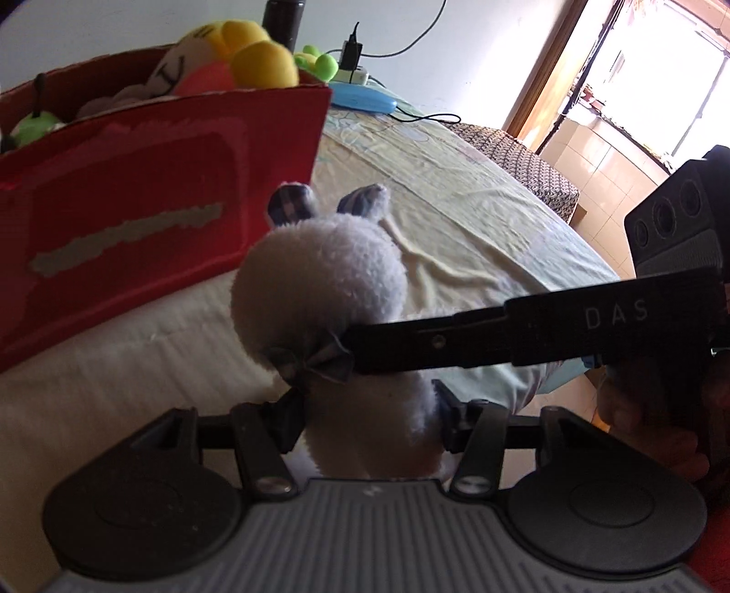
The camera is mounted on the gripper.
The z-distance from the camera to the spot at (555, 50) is 105 cm.
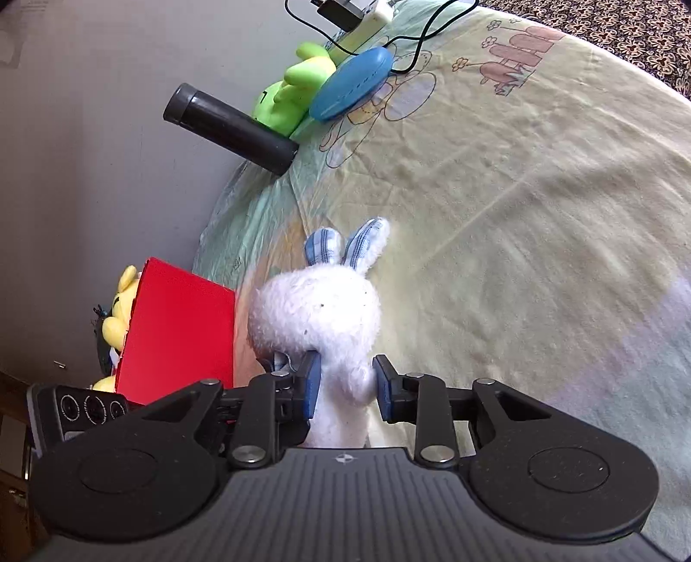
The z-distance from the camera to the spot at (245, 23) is 46 cm.
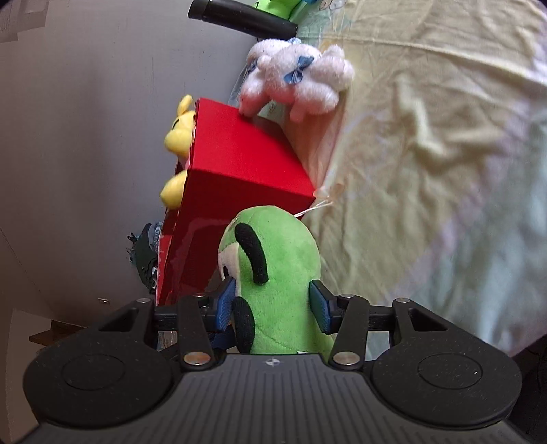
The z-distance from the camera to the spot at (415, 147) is 16 cm.
